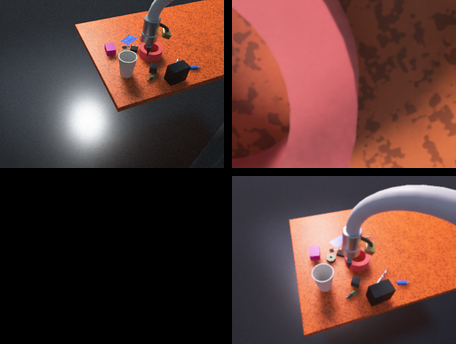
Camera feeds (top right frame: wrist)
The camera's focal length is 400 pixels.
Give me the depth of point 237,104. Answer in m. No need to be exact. 0.17 m
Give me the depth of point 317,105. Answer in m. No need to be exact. 0.12 m
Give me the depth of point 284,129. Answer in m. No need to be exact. 0.17 m
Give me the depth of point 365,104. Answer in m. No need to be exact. 0.17 m
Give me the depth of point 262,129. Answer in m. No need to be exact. 0.17 m
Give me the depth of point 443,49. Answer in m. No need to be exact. 0.16 m
